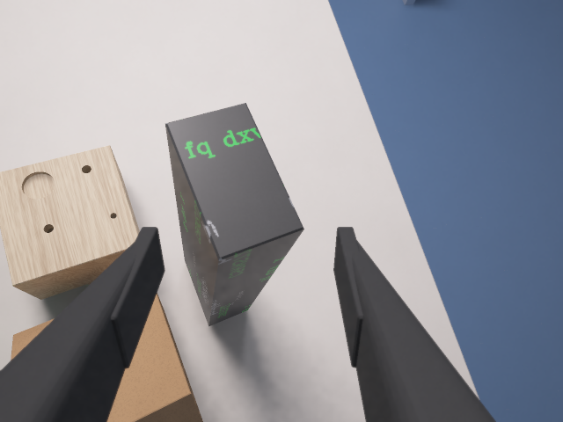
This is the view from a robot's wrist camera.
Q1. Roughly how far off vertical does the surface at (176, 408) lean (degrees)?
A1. 40

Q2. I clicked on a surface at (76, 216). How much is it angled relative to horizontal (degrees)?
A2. 0

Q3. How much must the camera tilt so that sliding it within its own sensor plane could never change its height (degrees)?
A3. 24

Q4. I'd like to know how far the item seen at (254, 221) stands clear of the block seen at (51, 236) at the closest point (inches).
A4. 1.1

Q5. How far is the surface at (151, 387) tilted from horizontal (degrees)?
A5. 40

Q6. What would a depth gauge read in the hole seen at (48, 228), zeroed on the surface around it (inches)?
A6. 0.3

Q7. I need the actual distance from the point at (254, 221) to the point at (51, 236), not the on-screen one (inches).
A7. 8.2

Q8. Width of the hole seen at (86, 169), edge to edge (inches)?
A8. 0.3

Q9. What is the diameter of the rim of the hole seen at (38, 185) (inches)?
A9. 0.9

